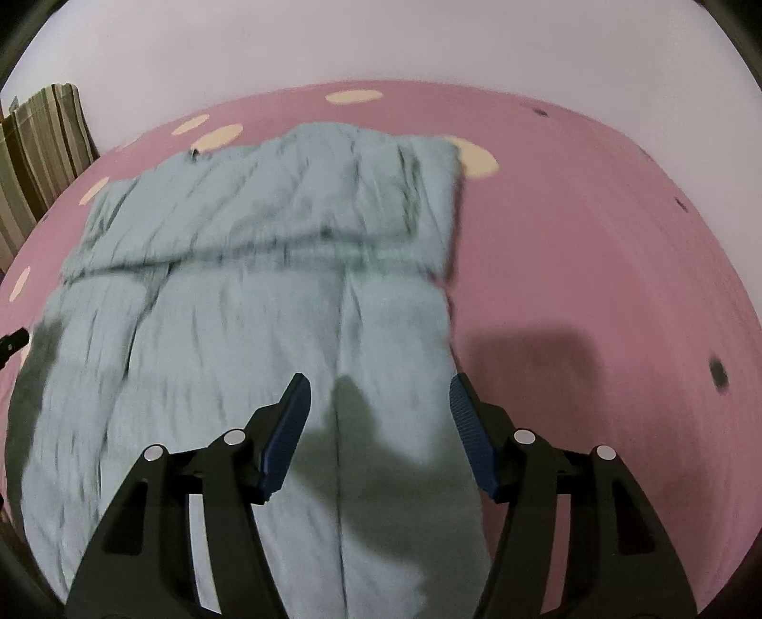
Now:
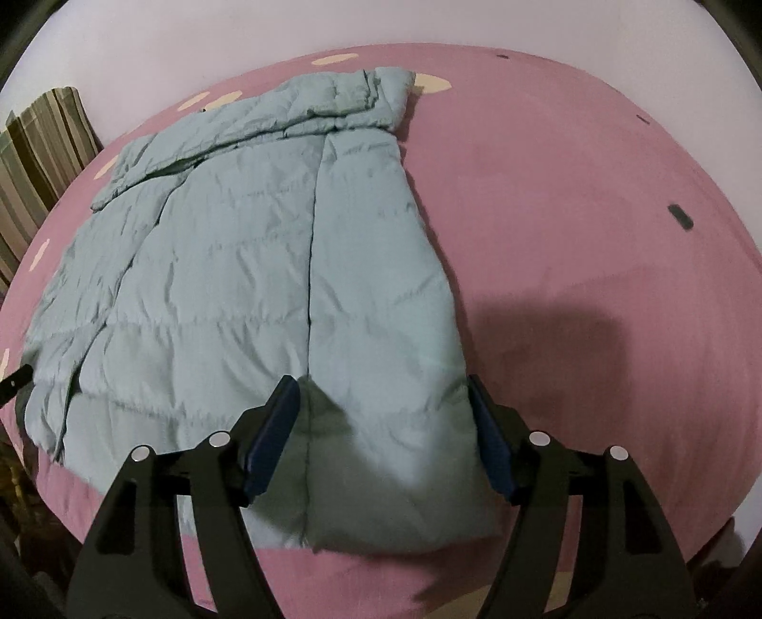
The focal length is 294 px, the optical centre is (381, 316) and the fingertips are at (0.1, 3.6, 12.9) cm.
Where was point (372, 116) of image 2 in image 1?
[413, 251]
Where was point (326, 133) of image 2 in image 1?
[347, 270]
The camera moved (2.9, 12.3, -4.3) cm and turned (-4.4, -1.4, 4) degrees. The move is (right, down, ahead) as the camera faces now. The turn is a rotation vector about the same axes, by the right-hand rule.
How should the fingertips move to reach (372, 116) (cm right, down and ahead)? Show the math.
Same point in image 1: (413, 251)
Lens distortion: too large to triangulate
Estimated depth ~ 22.5 cm
Right of the camera ~ -0.8 cm
Down from the camera ~ -18.4 cm
From the fingertips = (right, down, depth) - fingertips = (-0.8, -18.4, 22.5) - (0.1, 3.6, 12.9) = (-0.9, -22.0, 9.6) cm
If I closed now, would that point be between the fingertips? no
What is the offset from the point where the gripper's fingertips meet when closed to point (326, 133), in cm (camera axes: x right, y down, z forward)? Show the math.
Same point in image 1: (347, 270)
Lens distortion: too large to triangulate
Estimated depth ~ 22.4 cm
Right of the camera ~ -4.9 cm
Down from the camera ~ -16.5 cm
From the fingertips = (right, down, depth) - fingertips = (-4.9, -16.5, 22.4) - (0.1, 3.6, 12.9) = (-5.0, -20.1, 9.5) cm
If I closed now, would that point be between the fingertips? no
